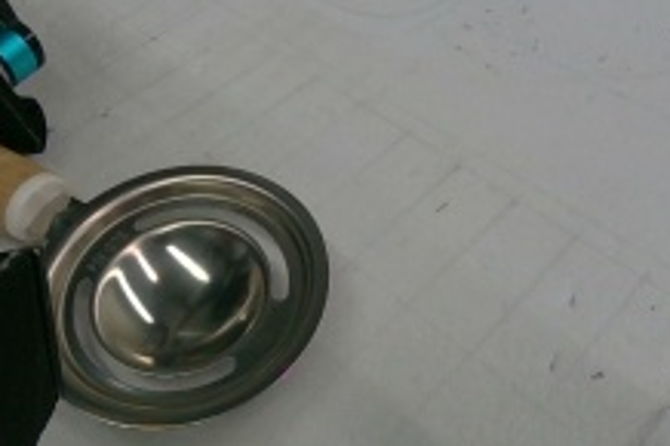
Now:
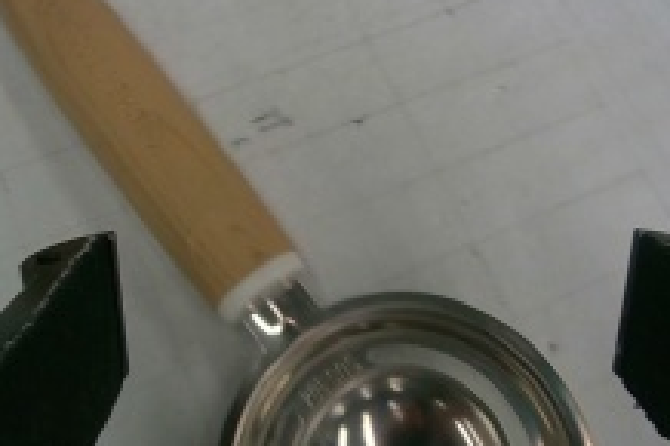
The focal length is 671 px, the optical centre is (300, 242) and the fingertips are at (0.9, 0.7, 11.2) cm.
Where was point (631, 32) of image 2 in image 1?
[284, 11]
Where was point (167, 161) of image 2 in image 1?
out of view
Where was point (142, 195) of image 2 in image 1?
out of view
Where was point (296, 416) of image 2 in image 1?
[87, 281]
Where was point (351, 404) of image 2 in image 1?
[128, 259]
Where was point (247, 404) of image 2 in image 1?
[49, 286]
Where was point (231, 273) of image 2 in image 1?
[6, 194]
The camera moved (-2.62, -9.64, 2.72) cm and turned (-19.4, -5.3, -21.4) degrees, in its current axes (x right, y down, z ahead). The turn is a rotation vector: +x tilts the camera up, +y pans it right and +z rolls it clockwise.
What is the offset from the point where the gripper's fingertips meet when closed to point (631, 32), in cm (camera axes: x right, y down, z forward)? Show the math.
Match in image 1: (284, 11)
Lens distortion: small
Corrected for the turn = (284, 11) rotated by (19.4, 5.3, 21.4) degrees = (501, -261)
Disparity in y = -261 - 32 = -293 px
Pixels from centre = -261 - 242 = -503 px
Depth = (focal length × move down - pixels from centre × move ahead) / disparity = (671 × (-9.64) - (-503) × 2.72) / (-293) = (-6468.44 - (-1368.16)) / (-293) = -5100.28 / (-293) = 17.4 cm
Right of the camera = (x - centre x) × depth / focal length = (631 - 300) × 17.4 / 671 = 8.6 cm
Down from the camera = (y - centre y) × depth / focal length = (32 - 242) × 17.4 / 671 = -5.4 cm
Offset = (right, down, depth) - fingertips = (8.6, -5.4, 17.4) - (0.9, 0.7, 11.2) = (7.7, -6.1, 6.2) cm
If I closed now, would that point be between the fingertips? no
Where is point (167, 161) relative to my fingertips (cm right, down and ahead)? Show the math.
Match in image 1: out of view, so can't triangulate
Depth ≈ 13.6 cm
Right of the camera = (x - centre x) × depth / focal length = (167 - 300) × 13.6 / 671 = -2.7 cm
Down from the camera = (y - centre y) × depth / focal length = (161 - 242) × 13.6 / 671 = -1.6 cm
Offset = (right, down, depth) - fingertips = (-2.7, -1.6, 13.6) - (0.9, 0.7, 11.2) = (-3.6, -2.3, 2.4) cm
If I closed now, would that point be between the fingertips? no
